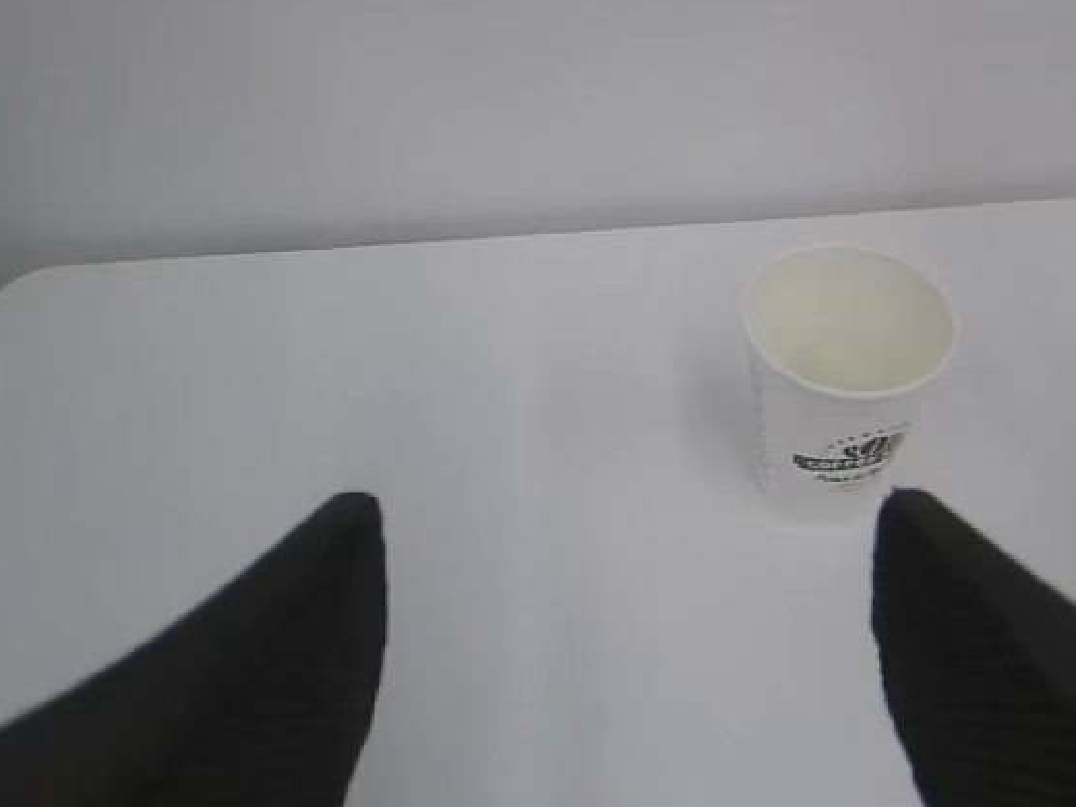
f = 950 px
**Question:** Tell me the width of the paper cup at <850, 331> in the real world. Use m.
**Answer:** I'd put it at 0.076 meters.

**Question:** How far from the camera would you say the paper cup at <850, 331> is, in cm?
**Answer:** I'd say 44.7 centimeters.

